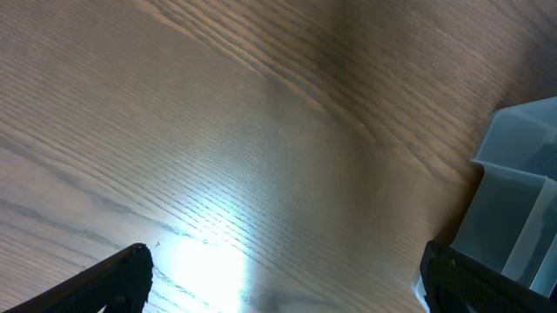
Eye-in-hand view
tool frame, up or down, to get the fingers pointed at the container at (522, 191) Down
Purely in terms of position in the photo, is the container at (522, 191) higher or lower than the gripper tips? Higher
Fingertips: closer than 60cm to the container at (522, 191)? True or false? True
